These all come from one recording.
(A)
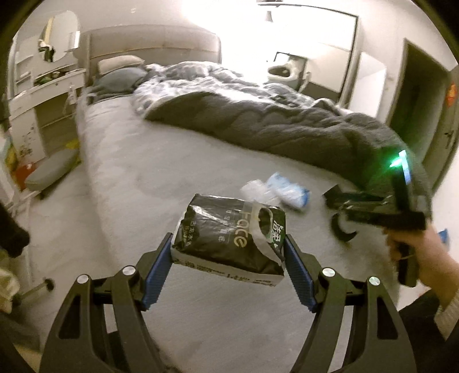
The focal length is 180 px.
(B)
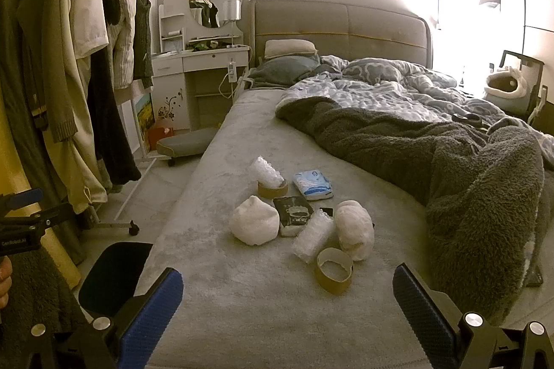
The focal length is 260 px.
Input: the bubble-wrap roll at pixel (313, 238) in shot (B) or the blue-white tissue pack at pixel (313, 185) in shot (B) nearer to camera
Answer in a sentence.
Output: Of the bubble-wrap roll at pixel (313, 238) in shot (B) and the blue-white tissue pack at pixel (313, 185) in shot (B), nearest the camera position is the bubble-wrap roll.
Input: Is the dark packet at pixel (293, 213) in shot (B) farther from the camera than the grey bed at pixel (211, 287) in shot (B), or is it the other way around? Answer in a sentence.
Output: Of the two, the dark packet at pixel (293, 213) in shot (B) and the grey bed at pixel (211, 287) in shot (B), the farther is the dark packet.
